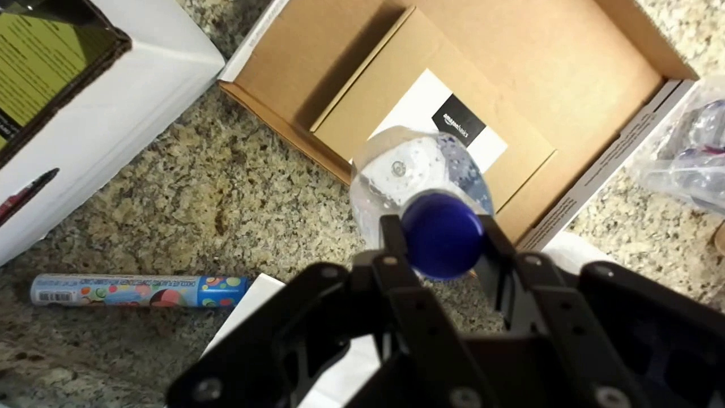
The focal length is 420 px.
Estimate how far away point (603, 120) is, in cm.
49.4
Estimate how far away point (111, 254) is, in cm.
47.4
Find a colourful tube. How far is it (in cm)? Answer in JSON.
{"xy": [157, 290], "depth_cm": 46.1}
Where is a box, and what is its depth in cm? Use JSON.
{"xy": [578, 60], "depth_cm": 46.7}
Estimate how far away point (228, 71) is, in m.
0.397
